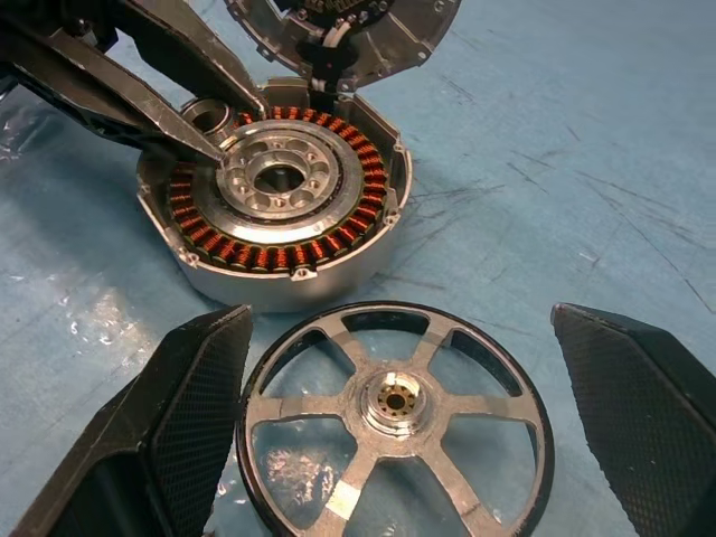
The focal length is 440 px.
camera depth of point (x=657, y=130) = 22.5cm
camera depth of point (x=185, y=327) = 8.0cm
camera depth of point (x=143, y=153) = 14.7cm
camera depth of point (x=687, y=514) = 6.1cm
camera depth of point (x=570, y=225) = 18.8cm
